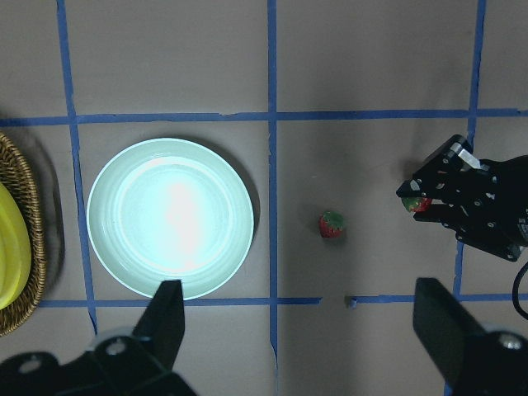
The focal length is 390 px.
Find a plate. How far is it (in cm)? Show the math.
Location: (169, 214)
Edge pixels: (87, 212), (252, 223)
Apparent size = sqrt((252 - 87)**2 + (223 - 212)**2) = 165 px
Physical size ~ 19.7 cm
Depth = focal length * physical size / apparent size = 390 * 19.7 / 165 = 46.6 cm
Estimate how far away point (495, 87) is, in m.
0.454
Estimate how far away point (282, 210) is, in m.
0.481
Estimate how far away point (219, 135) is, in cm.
46.2
